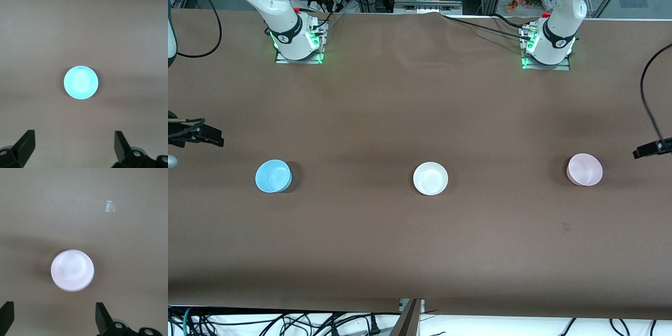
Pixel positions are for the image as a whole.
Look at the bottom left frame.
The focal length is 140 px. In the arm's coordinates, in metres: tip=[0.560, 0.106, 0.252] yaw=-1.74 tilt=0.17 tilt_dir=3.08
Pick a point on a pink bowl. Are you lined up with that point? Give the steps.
Pink bowl: at (72, 270)
Spot straight below the gripper: (58, 251)
Error right in the image ~ 0.040 m
Error up in the image ~ -0.060 m
Image right, in the arm's axes = (cos(yaw), sin(yaw)) = (cos(-1.74), sin(-1.74)) = (-0.168, -0.986)
Image up, in the arm's axes = (-sin(yaw), cos(yaw)) = (0.986, -0.168)
Move = error right * image right + error up * image up = 0.040 * (-0.168, -0.986) + (-0.060) * (0.986, -0.168) = (-0.066, -0.029) m
Target = tip + move = (0.560, 0.106) + (-0.066, -0.029) = (0.494, 0.077) m
Length of the move = sqrt((-0.066)**2 + (-0.029)**2) = 0.072 m
Lined up (within 0.02 m)? 0.072 >= 0.02, so no
